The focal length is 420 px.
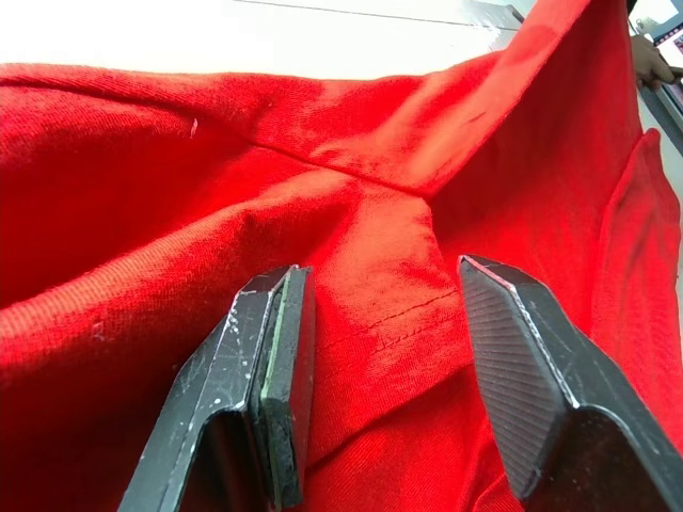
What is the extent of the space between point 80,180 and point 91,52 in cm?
5.6

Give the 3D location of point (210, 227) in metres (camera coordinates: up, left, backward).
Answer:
(0.005, 0.025, -0.082)

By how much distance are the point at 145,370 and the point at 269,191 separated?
0.051 m

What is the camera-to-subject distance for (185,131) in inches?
3.40

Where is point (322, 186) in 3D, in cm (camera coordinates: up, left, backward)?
(1.7, 0.5, -10.9)

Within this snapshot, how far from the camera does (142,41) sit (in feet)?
0.396

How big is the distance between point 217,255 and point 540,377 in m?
0.059

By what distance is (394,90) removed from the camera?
141 mm

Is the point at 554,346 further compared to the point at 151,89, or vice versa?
the point at 151,89

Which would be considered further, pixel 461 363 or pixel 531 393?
pixel 461 363

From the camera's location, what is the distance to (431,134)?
0.456ft

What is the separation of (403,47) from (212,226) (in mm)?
180

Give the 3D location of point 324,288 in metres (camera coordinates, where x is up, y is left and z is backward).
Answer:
(-0.009, 0.004, -0.100)

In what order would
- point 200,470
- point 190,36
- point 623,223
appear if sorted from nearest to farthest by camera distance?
1. point 200,470
2. point 190,36
3. point 623,223

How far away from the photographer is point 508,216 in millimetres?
163

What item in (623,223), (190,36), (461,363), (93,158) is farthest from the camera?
(623,223)

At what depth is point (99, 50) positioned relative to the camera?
0.110 meters

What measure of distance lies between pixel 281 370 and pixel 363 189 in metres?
0.068

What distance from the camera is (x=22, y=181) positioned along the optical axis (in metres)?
0.066

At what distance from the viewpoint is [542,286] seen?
7.4 centimetres

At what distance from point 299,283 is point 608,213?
196mm

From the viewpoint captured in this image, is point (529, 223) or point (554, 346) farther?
point (529, 223)

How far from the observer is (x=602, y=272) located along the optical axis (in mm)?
184
